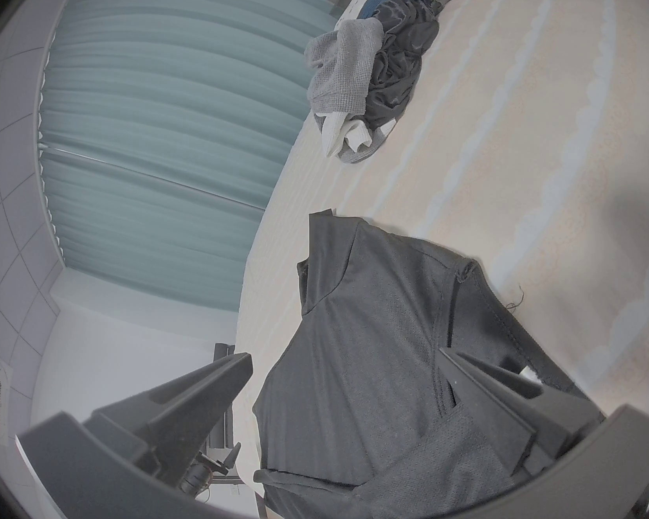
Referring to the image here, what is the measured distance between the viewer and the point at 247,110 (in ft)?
3.68

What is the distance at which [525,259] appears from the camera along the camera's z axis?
8.4 centimetres

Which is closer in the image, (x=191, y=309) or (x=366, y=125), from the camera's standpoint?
(x=366, y=125)

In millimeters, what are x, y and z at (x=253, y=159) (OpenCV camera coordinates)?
(-536, -734, 1373)

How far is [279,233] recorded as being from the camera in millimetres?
686

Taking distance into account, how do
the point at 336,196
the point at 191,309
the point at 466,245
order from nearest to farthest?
the point at 466,245, the point at 336,196, the point at 191,309

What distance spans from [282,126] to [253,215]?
76.9 cm

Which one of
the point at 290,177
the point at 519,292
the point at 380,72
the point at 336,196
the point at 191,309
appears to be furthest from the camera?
the point at 191,309

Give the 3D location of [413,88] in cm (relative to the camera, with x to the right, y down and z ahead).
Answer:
(11.7, -23.3, 20.6)

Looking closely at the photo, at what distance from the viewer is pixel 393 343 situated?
0.15 meters

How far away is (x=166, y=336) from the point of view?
1983mm

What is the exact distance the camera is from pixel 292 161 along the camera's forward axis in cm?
92.7

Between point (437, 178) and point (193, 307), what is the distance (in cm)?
290.0

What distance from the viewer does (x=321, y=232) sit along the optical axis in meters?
0.29

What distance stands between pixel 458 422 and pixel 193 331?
2783mm

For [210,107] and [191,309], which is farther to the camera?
[191,309]

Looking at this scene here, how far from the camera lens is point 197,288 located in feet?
7.18

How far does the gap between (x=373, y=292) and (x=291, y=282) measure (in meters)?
0.29

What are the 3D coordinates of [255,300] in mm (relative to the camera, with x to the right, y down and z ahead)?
(-292, 175, 830)

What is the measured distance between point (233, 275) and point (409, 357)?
2300 millimetres

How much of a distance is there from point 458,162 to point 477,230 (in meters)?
0.07

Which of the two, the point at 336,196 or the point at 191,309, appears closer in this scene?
the point at 336,196

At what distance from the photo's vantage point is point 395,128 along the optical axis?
0.23 metres
